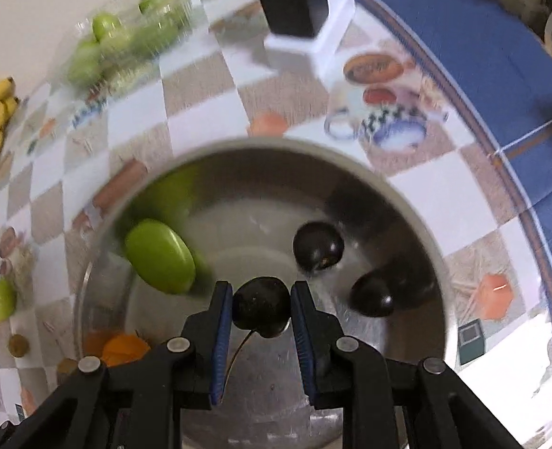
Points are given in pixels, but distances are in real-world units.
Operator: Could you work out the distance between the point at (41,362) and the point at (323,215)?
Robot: 0.298 m.
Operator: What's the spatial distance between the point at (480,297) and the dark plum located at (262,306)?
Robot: 0.138 m.
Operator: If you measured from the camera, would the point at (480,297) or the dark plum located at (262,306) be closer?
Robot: The dark plum located at (262,306).
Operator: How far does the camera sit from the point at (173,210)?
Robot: 0.192 m.
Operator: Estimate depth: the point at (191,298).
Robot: 0.184 m.
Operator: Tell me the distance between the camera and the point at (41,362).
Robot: 0.195 m.
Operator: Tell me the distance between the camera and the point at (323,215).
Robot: 0.178 m.
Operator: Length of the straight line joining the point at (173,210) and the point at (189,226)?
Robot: 0.015 m.
